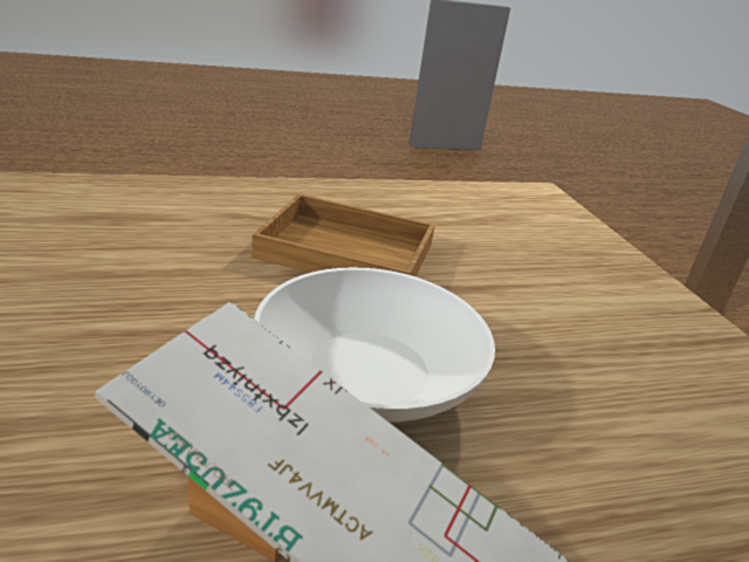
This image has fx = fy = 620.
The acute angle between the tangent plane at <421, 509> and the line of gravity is 71 deg.
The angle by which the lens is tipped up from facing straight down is 60 deg.
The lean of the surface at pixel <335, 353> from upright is 90 deg.
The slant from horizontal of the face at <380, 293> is 49 deg.
